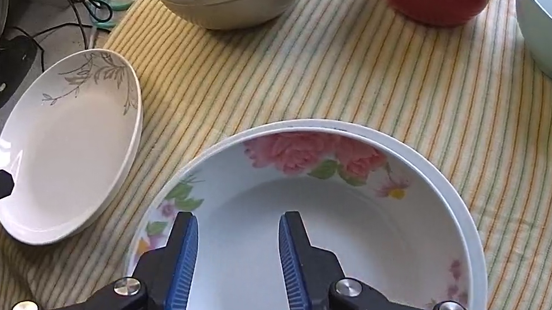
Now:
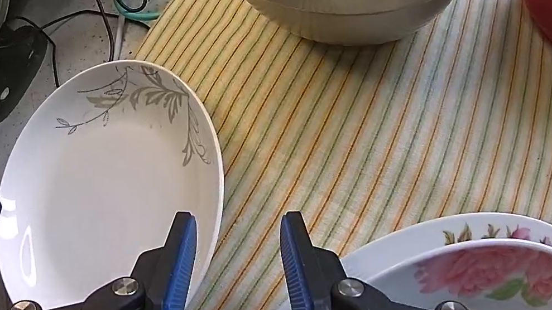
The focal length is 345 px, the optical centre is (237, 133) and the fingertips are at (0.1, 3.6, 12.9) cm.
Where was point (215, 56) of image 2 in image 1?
[150, 47]
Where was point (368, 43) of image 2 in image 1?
[246, 25]
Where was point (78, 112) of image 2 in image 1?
[58, 89]
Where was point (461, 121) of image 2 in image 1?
[309, 71]
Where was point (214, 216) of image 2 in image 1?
[133, 134]
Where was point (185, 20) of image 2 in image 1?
[134, 25]
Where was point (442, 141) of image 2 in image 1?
[292, 85]
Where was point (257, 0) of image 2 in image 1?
[173, 6]
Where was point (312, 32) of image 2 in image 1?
[208, 21]
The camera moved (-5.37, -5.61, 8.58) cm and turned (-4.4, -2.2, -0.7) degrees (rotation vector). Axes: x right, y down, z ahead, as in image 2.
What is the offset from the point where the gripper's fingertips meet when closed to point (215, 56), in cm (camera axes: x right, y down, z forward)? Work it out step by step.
Same point in image 1: (150, 47)
Lens distortion: too large to triangulate
Estimated depth ≈ 21.7 cm
Right of the camera = (x - centre x) · depth / focal length = (215 - 237) · 21.7 / 345 = -1.4 cm
Down from the camera = (y - centre y) · depth / focal length = (56 - 133) · 21.7 / 345 = -4.8 cm
From the fingertips = (right, down, depth) - fingertips = (-1.4, -4.8, 21.7) - (0.1, 3.6, 12.9) = (-1.5, -8.4, 8.8) cm
Between the fingers? no
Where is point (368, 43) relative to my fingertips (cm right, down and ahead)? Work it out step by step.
Same point in image 1: (246, 25)
Lens distortion: too large to triangulate
Estimated depth ≈ 16.3 cm
Right of the camera ≈ 6.7 cm
Down from the camera ≈ -4.6 cm
From the fingertips = (right, down, depth) - fingertips = (6.7, -4.6, 16.3) - (0.1, 3.6, 12.9) = (6.6, -8.2, 3.4) cm
Between the fingers? no
